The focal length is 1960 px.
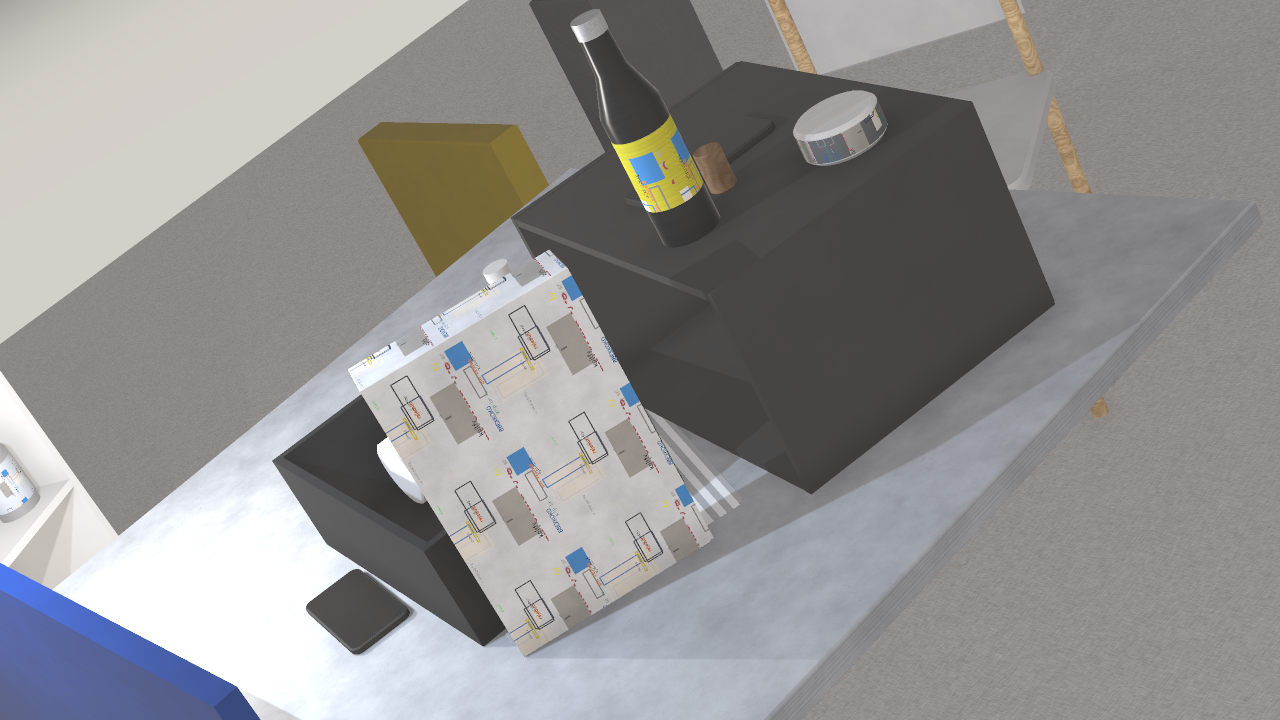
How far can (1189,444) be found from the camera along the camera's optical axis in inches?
121.95

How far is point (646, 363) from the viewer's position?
7.135 ft

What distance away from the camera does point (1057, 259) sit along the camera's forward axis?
6.517 feet

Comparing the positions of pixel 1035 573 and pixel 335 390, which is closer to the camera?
pixel 335 390

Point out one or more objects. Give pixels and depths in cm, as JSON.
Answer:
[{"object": "cylinder", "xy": [715, 168], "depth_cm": 188.7}, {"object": "phone", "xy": [357, 611], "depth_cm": 200.7}]

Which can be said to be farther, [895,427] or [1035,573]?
[1035,573]

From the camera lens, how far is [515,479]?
5.746 feet

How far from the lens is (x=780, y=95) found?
2.043 metres

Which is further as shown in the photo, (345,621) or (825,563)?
(345,621)

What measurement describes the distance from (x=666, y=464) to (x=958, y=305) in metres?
0.321

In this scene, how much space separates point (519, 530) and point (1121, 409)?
1744mm

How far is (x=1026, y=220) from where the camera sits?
2083 mm

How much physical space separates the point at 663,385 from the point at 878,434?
0.335 meters

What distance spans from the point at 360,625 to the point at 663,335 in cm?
48.2

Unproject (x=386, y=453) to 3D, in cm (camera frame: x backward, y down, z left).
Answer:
(-211.5, 10.1, 27.3)

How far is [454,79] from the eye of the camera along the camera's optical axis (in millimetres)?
6454

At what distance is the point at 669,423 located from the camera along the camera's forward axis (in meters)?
2.060

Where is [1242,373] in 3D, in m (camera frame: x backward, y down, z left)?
(-3.191, 0.022, -0.979)
